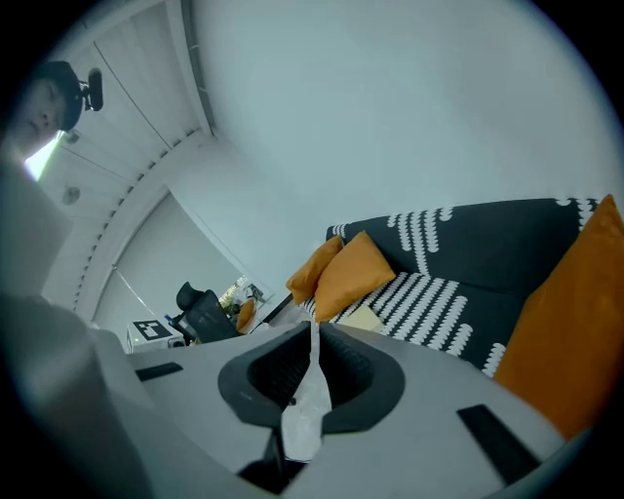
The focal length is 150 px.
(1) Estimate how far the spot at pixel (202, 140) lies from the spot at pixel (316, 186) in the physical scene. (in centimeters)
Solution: about 211.3 centimeters
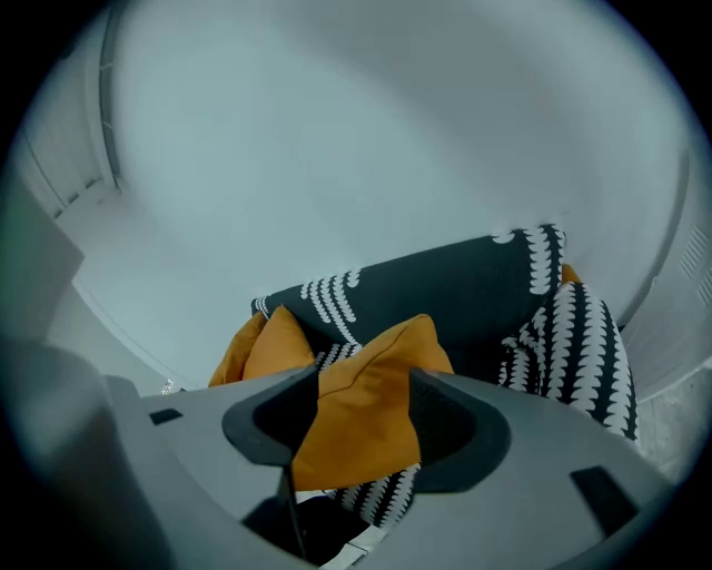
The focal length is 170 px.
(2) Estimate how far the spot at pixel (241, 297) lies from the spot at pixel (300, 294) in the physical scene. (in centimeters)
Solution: about 91.9 centimeters
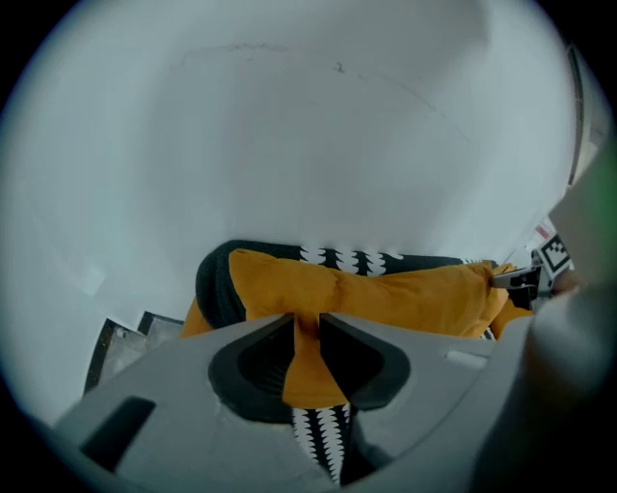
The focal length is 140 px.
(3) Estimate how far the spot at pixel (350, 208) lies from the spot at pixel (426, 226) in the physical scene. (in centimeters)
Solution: about 21.1 centimeters
